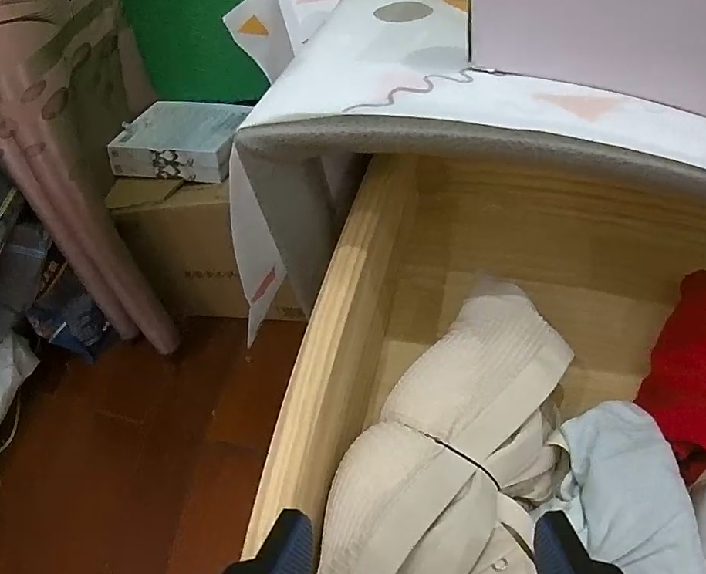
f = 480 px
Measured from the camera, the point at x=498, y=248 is 0.289 m away.
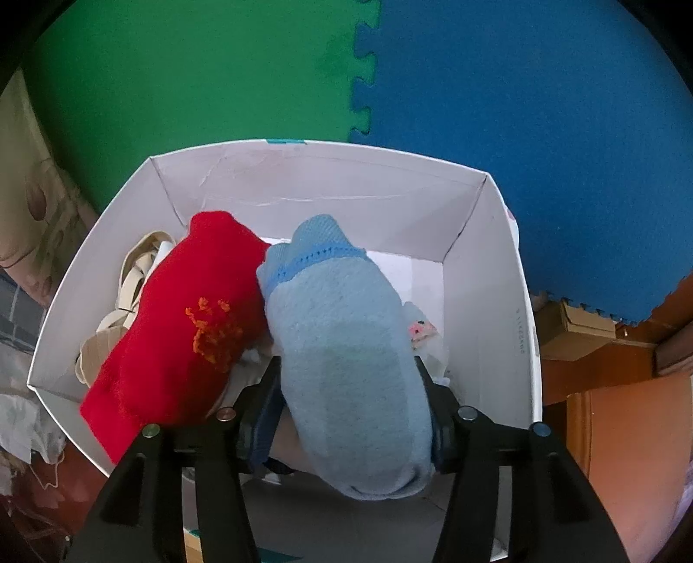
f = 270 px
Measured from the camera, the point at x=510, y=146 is 0.265 m away.
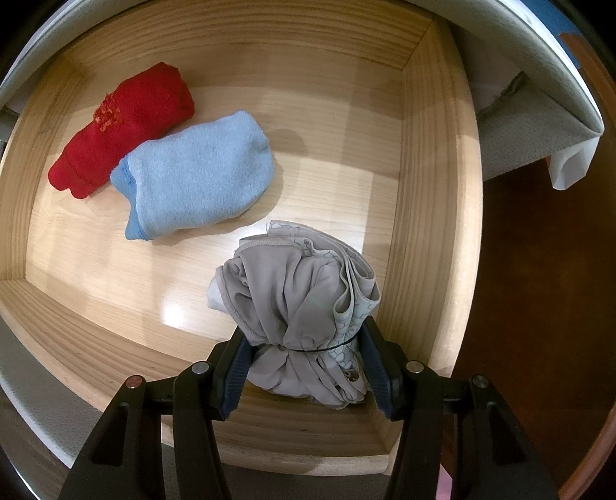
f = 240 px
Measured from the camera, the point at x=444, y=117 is 0.089 m away.
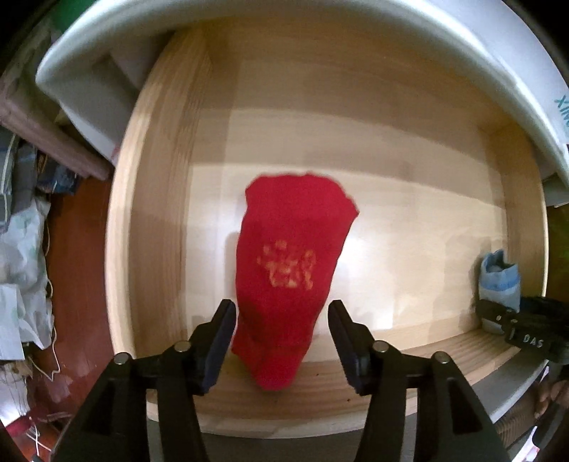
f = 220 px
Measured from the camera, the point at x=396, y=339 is 0.186 m away.
